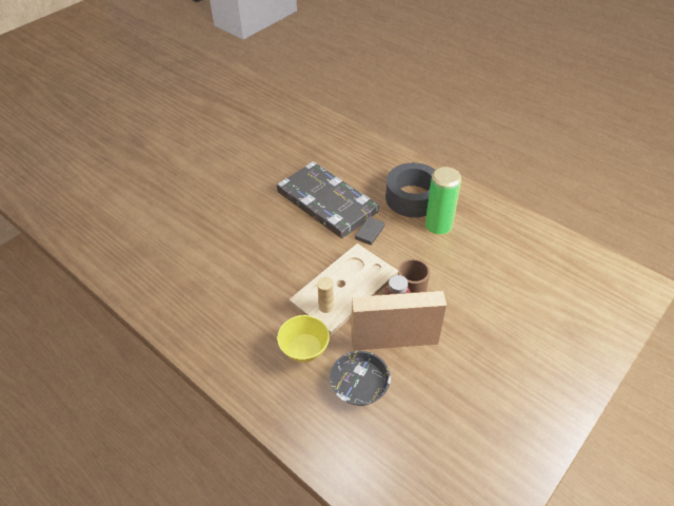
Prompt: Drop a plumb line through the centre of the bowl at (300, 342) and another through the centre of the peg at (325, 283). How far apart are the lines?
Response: approx. 9 centimetres

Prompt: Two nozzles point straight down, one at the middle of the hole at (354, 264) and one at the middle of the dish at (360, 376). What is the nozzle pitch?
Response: approx. 24 centimetres

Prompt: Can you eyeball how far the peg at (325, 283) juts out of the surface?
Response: approx. 7 centimetres

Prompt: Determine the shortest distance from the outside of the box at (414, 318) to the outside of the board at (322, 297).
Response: approx. 3 centimetres

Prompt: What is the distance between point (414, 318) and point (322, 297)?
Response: approx. 16 centimetres

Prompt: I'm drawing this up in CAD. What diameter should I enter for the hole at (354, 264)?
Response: approx. 4 centimetres

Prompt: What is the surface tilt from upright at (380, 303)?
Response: approx. 90°

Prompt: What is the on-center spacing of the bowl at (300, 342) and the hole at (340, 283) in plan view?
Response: approx. 15 centimetres

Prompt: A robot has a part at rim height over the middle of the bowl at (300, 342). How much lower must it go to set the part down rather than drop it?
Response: approx. 3 centimetres

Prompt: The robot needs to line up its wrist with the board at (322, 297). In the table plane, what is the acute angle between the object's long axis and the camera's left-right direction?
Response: approx. 47°

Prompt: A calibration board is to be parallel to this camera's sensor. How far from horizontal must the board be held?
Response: approx. 42°

